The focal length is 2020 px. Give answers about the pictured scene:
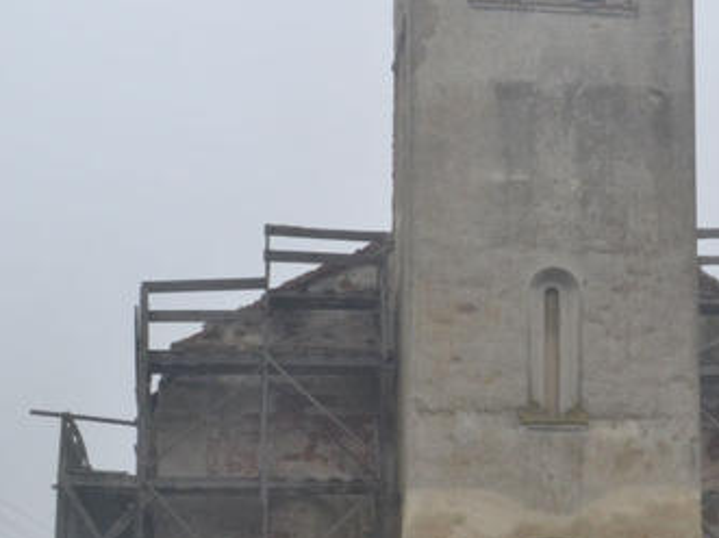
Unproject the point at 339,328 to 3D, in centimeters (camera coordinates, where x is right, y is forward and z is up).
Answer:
(-30, 3216, -95)

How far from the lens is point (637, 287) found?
28.8 m

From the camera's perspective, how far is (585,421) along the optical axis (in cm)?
2830

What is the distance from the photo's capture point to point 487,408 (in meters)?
28.3

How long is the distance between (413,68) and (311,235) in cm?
371

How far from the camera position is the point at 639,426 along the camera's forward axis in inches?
1117

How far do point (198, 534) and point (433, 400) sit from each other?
16.5 ft

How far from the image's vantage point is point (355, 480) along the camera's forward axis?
30.3m

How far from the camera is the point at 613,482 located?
2815 cm

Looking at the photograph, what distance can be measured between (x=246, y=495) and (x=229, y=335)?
2535mm

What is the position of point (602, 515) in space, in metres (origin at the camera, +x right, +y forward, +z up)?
(3.39, 28.04, -3.45)

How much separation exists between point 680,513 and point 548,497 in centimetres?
192

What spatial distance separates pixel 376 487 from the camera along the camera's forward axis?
3043 cm

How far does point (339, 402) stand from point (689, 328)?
5855mm

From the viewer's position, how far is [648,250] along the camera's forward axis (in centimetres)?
2892

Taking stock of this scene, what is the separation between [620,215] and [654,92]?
196cm

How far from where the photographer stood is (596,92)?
29.3m

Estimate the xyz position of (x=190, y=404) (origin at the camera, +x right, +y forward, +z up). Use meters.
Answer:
(-2.59, 31.53, -2.09)
